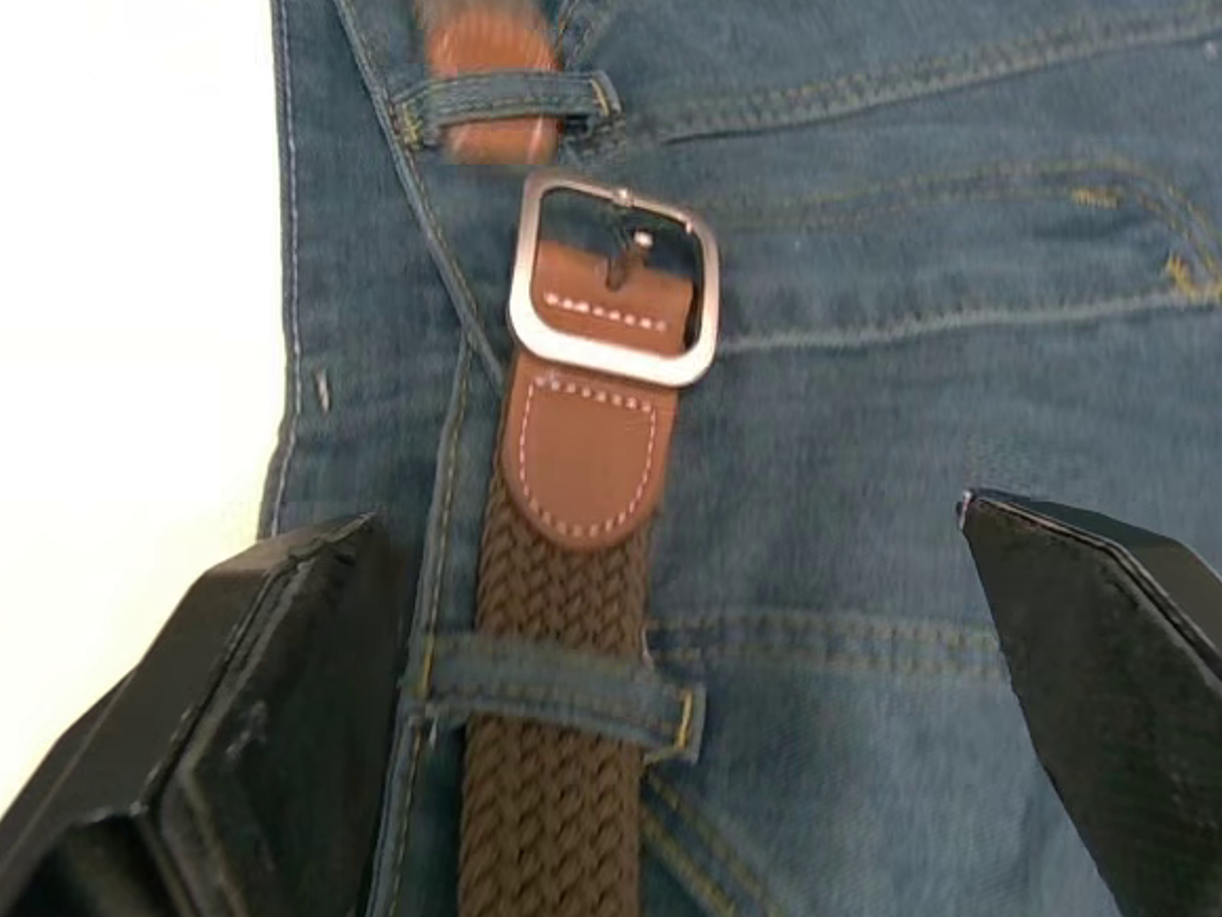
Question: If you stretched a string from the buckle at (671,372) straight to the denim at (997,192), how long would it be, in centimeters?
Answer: 10.3 centimeters

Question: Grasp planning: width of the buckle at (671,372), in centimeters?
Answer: 3.5 centimeters

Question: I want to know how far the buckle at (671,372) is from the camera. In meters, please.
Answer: 0.133 meters

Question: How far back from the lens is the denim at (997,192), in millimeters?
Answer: 184 millimeters

